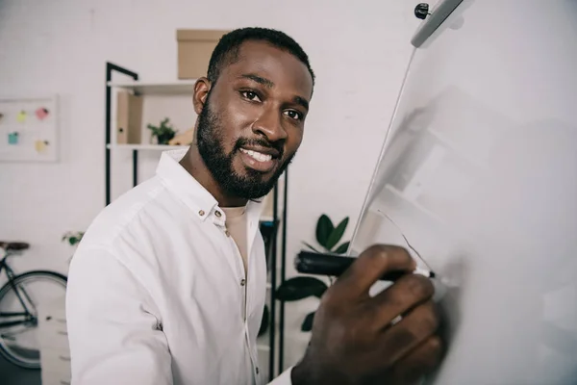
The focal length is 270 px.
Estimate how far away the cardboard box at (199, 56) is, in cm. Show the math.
Edge pixels: (176, 30), (229, 30)
Actual size ≈ 30.6 cm
Apparent size = 229 − 176 = 53 px
Depth = focal length × actual size / apparent size = 270 × 30.6 / 53 = 155.9 cm
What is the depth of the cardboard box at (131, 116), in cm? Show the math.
Edge pixels: (130, 90), (128, 143)
Actual size ≈ 33.4 cm
Apparent size = √((130 − 128)² + (143 − 90)²) = 53 px
Depth = focal length × actual size / apparent size = 270 × 33.4 / 53 = 170.2 cm
